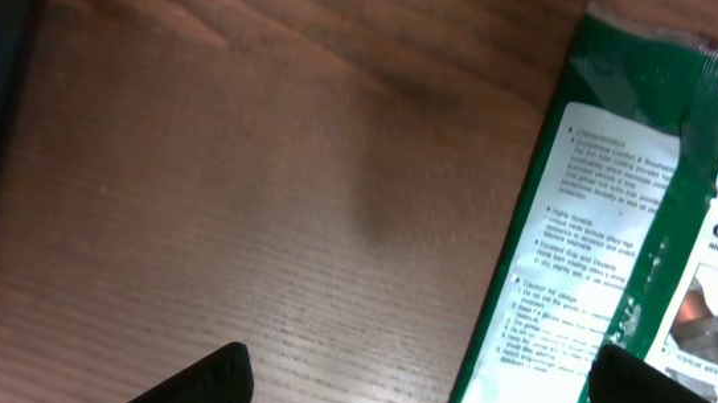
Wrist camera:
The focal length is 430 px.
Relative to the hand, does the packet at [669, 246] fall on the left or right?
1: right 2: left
1: right
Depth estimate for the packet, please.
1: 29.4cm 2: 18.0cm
2: 18.0cm
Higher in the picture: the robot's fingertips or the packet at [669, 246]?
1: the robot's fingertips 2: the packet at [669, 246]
2: the packet at [669, 246]
